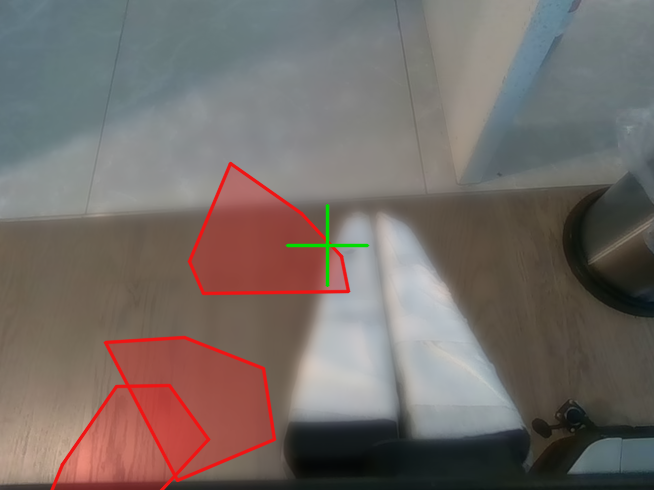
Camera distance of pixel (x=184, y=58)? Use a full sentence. The distance from the camera to pixel (x=184, y=58) is 0.97 meters.
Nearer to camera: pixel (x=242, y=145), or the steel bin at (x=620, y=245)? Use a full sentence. Of pixel (x=242, y=145) and the steel bin at (x=620, y=245), the shallower in depth is the steel bin at (x=620, y=245).
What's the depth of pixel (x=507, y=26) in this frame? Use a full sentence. Pixel (x=507, y=26) lies at roughly 0.54 meters from the camera.
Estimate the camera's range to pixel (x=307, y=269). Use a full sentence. The photo places pixel (x=307, y=269) at a depth of 0.75 meters.
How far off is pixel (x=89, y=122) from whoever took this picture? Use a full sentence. Pixel (x=89, y=122) is at a depth of 0.90 meters.
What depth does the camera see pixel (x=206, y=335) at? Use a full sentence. Measured from the camera, pixel (x=206, y=335) is 0.70 meters away.
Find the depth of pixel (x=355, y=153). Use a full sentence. From the lens, pixel (x=355, y=153) is about 0.84 meters away.
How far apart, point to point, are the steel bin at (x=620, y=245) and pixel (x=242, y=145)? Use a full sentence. As the crow flies, the steel bin at (x=620, y=245) to pixel (x=242, y=145) is 0.66 meters.
